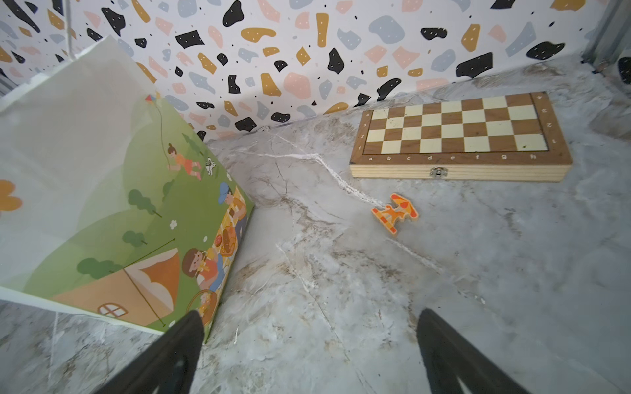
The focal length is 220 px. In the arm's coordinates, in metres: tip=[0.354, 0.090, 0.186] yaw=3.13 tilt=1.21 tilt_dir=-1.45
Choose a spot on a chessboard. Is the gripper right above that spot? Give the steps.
Chessboard: at (496, 138)
Going straight down, the gripper lands at: (366, 365)
Gap right in the image ≈ 0.202 m
Gap up in the image ≈ 0.202 m
Image right, in the arm's axes = (cos(yaw), sin(yaw)) = (cos(3.13), sin(3.13)) = (-1.000, 0.012)
Image up, in the arm's axes = (-sin(yaw), cos(yaw)) = (-0.012, -1.000)
Move = gap right · image right + gap up · image up = 0.202 · (-1.000, 0.012) + 0.202 · (-0.012, -1.000) = (-0.204, -0.200) m
New position = tip + move = (0.354, 0.090) + (-0.204, -0.200) = (0.150, -0.110) m
Distance to move = √((-0.204)² + (-0.200)²) = 0.286 m
Lined up (within 0.02 m)? 0.286 ≥ 0.02, so no
